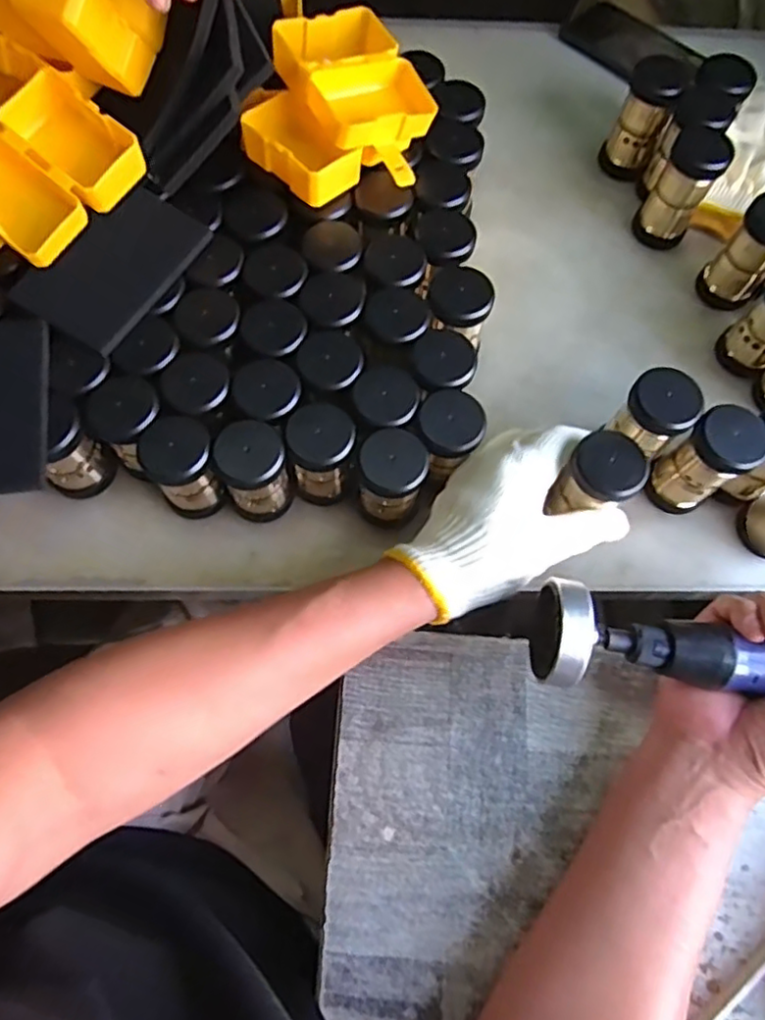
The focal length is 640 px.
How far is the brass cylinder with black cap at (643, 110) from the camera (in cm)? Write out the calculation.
Edges: (670, 56), (607, 175)
Physical size ~ 11.7 cm
Size in pixels = sqrt((670 - 607)**2 + (175 - 56)**2) = 135 px
Depth = focal length * physical size / size in pixels = 640 * 11.7 / 135 = 55.5 cm
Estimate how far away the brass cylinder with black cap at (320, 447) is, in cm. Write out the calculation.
Edges: (320, 403), (320, 505)
Physical size ~ 7.1 cm
Size in pixels = 505 - 403 = 102 px
Depth = focal length * physical size / size in pixels = 640 * 7.1 / 102 = 44.5 cm
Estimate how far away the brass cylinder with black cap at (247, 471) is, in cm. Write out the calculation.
Edges: (253, 420), (253, 521)
Physical size ~ 6.9 cm
Size in pixels = 521 - 420 = 101 px
Depth = focal length * physical size / size in pixels = 640 * 6.9 / 101 = 43.7 cm
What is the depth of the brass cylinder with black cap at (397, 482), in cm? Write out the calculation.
Edges: (393, 428), (393, 524)
Physical size ~ 6.6 cm
Size in pixels = 524 - 428 = 96 px
Depth = focal length * physical size / size in pixels = 640 * 6.6 / 96 = 44.0 cm
